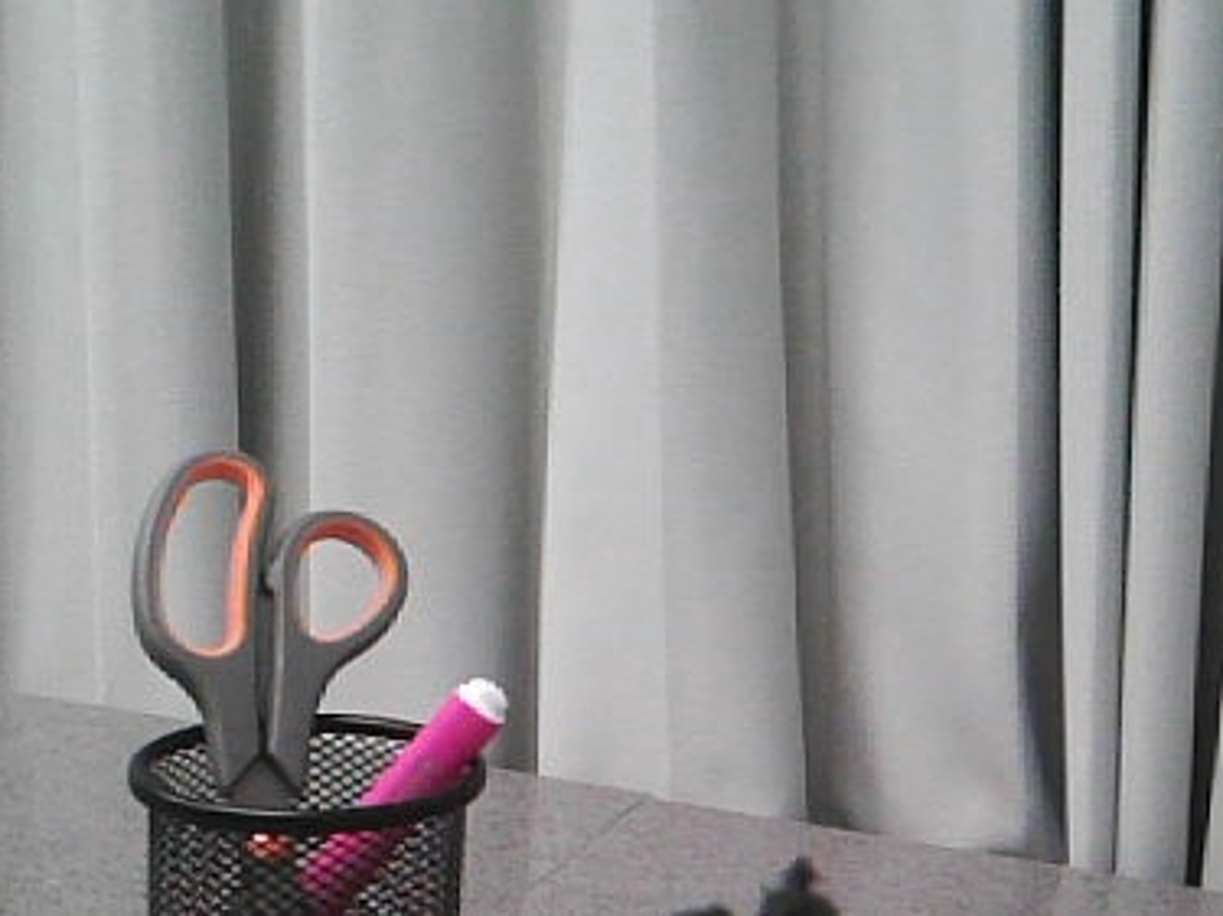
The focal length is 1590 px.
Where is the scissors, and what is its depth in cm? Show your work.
Pixel: (256, 686)
Edges: (136, 569), (330, 675)
Span in pixels = √((330 - 136)² + (675 - 569)²) = 221 px
Physical span ≈ 6.0 cm
Distance from the camera = focal length × physical span / span in pixels = 1590 × 6.0 / 221 = 43.2 cm
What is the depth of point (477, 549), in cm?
75.5
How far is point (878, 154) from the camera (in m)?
0.695
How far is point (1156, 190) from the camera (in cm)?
64.2
